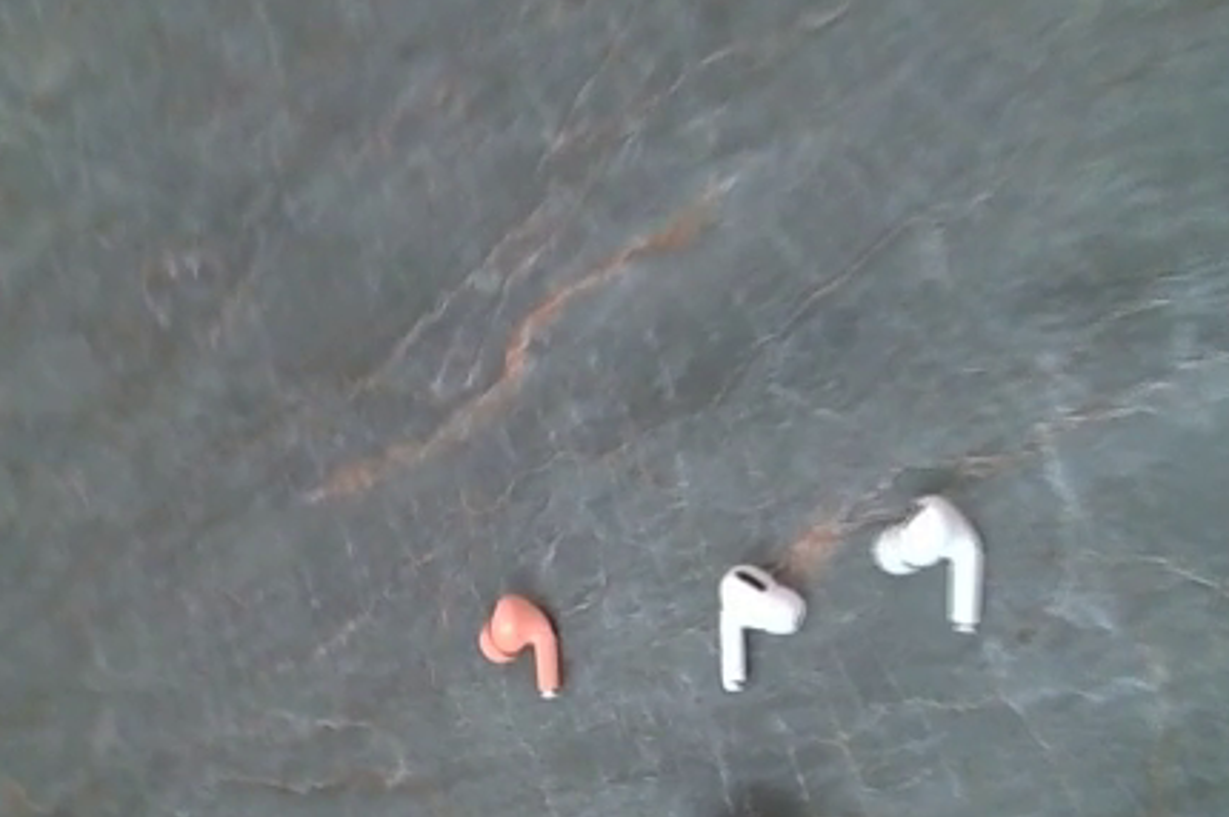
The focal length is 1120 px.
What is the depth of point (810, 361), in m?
0.296
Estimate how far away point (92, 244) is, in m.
0.473
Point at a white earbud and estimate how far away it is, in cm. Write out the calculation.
Pixel: (753, 604)
Edge pixels: (721, 628), (795, 628)
Size in the image = 795 - 721 = 74 px
Real size ≈ 2.0 cm
Depth = focal length × real size / size in the image = 1120 × 2.0 / 74 = 30.3 cm
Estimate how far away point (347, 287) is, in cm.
39.0
